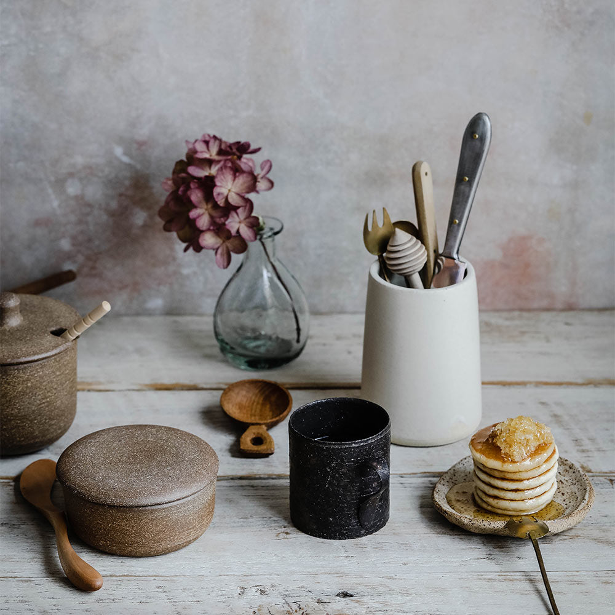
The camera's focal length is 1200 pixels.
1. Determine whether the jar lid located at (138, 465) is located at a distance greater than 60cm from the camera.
Yes
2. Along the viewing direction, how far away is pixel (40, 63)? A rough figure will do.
125cm from the camera.
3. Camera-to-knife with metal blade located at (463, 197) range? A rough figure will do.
I'd say 106cm.
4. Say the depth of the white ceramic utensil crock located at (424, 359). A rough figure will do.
The white ceramic utensil crock located at (424, 359) sits about 105cm away.
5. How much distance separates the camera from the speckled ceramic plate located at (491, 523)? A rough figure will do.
I'd estimate 94cm.
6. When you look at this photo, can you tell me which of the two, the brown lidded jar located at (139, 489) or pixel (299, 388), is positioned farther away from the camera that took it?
Pixel (299, 388) is the farther one.
